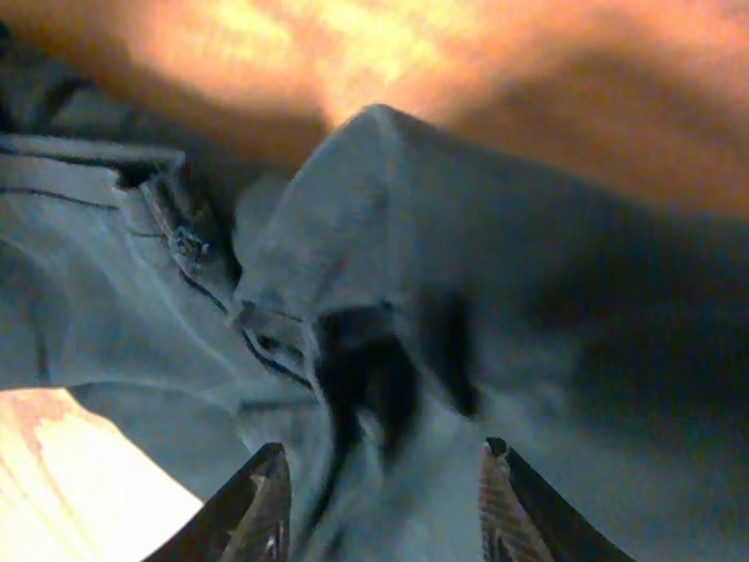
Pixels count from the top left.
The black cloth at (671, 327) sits 88 mm from the gripper's fingertips.
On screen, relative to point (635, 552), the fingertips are higher.
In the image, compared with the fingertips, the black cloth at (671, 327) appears higher.
